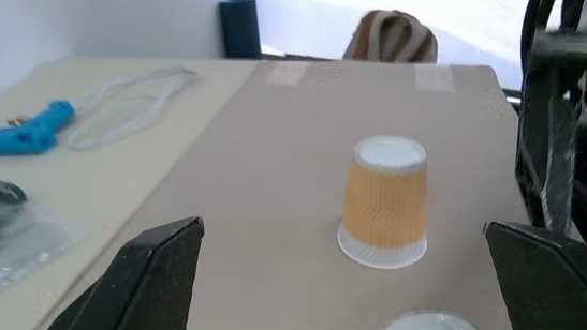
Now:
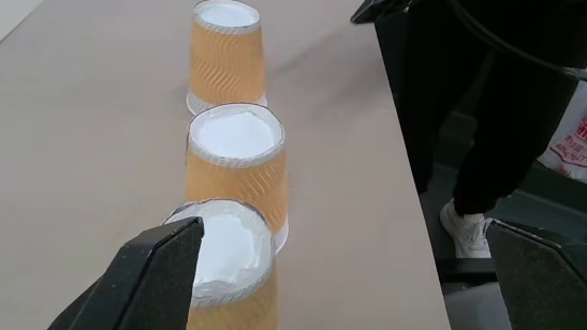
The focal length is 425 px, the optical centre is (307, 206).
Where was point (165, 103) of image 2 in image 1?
[315, 240]
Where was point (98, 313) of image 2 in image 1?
on the gripper
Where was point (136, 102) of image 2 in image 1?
[286, 239]
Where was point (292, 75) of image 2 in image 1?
[446, 202]
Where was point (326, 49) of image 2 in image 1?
[479, 170]
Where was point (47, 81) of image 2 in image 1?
[201, 219]
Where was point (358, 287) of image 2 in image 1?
out of view
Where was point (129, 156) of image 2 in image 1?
[281, 306]
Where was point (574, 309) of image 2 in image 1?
on the gripper
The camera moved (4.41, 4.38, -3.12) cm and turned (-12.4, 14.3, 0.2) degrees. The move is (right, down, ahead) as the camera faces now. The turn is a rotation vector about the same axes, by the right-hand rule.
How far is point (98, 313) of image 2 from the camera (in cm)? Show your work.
In image 1: it moves with the camera, so can't triangulate
Depth ≈ 6.3 cm
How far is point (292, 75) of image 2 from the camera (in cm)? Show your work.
In image 1: (446, 202)
Lens distortion: small
With the camera's turn undone = (446, 202) rotated by (12.4, -14.3, -0.2) degrees = (337, 110)
Parallax in x = 337 - 292 = 45 px
Pixels from centre = 337 - 307 = 30 px
Depth = (focal length * move right - pixels from centre * move ahead) / parallax = (425 * 4.41 - 30 * (-3.12)) / 45 = (1874.25 - (-93.6)) / 45 = 1967.85 / 45 = 43.7 cm
